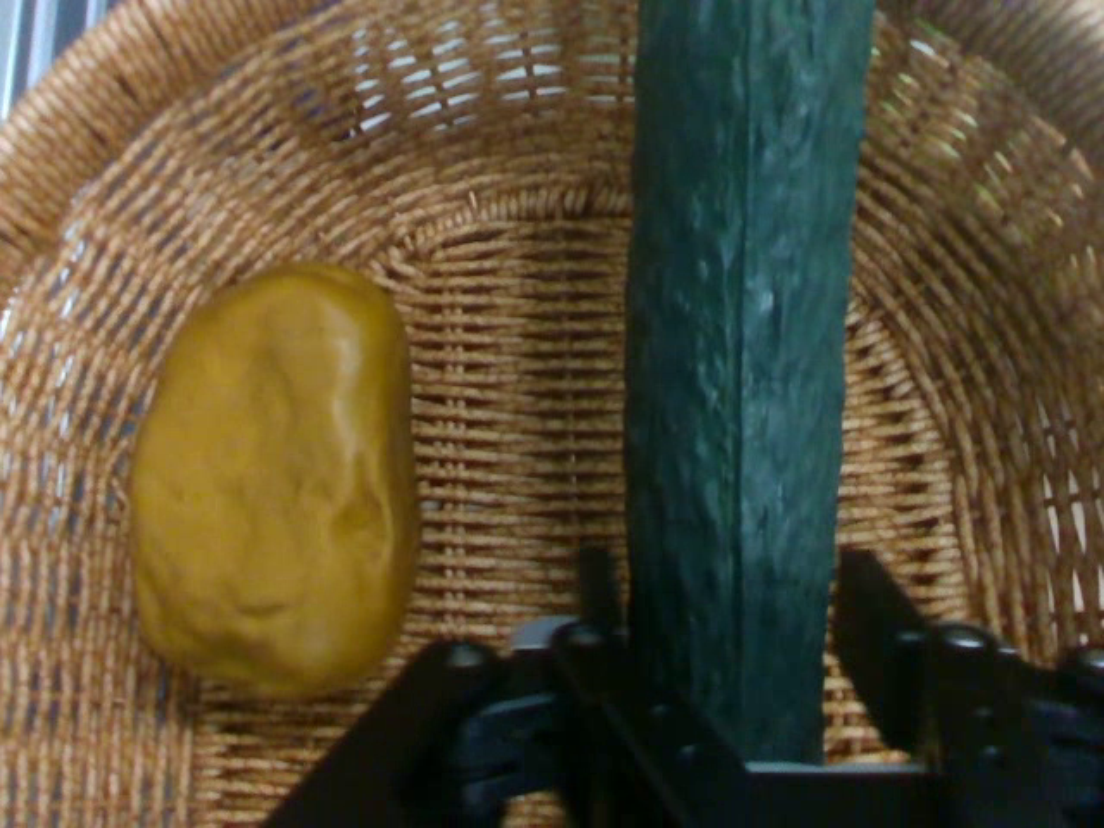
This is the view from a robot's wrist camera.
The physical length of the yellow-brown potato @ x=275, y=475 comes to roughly 8.7 cm.
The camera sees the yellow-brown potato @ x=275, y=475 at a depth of 20.5 cm.
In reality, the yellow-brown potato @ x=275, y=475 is 5.6 cm wide.
